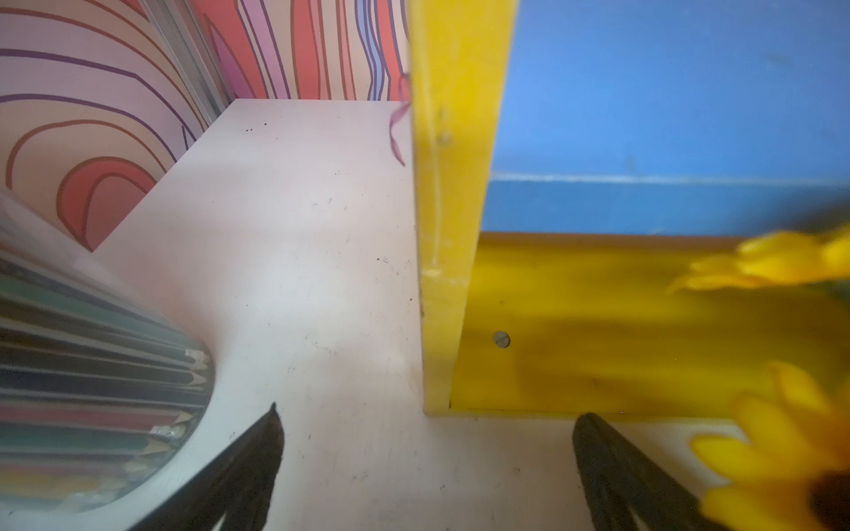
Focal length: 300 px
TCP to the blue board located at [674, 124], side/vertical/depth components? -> right: 4.8 cm / up: 8.4 cm / forward: 0.0 cm
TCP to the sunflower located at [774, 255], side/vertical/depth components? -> right: 5.3 cm / up: 6.8 cm / back: 2.1 cm
